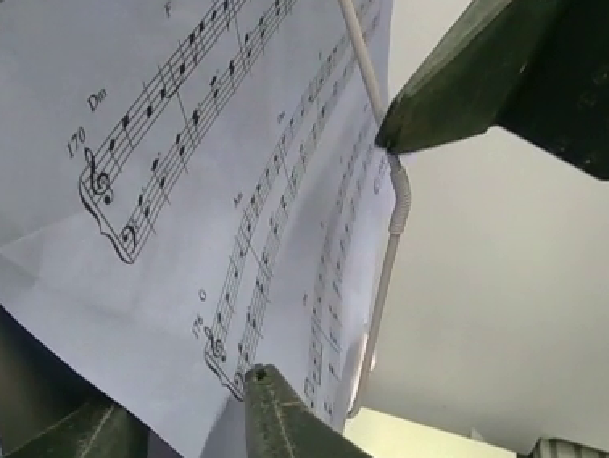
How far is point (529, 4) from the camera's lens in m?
0.18

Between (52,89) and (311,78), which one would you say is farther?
(311,78)

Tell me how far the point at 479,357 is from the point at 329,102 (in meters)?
0.62

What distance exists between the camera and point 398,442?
0.77 metres

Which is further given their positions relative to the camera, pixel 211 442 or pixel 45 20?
pixel 211 442

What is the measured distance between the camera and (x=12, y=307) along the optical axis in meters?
0.09

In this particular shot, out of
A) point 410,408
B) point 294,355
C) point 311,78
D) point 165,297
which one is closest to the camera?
point 165,297

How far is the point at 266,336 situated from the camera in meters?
0.17

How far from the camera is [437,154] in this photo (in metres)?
0.68

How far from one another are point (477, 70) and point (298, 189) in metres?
0.06

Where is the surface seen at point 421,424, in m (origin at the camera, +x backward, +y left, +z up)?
(-0.848, -0.156, -0.264)

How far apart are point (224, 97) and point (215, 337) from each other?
0.06m

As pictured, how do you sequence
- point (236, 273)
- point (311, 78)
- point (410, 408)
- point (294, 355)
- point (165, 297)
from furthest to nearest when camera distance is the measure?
point (410, 408), point (311, 78), point (294, 355), point (236, 273), point (165, 297)

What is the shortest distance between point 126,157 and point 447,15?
56.4 cm

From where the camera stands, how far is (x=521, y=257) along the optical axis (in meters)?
0.71

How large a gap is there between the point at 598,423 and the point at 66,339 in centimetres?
82.4

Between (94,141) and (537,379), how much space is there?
30.24 inches

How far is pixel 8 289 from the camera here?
9.4 cm

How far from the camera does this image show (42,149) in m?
0.10

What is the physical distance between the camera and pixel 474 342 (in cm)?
77.7

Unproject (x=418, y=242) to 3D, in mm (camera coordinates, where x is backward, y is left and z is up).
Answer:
(-731, -125, -17)

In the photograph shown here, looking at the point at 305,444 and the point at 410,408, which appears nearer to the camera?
the point at 305,444

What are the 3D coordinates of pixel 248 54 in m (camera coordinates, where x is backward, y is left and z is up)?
(-0.168, 0.015, 0.045)
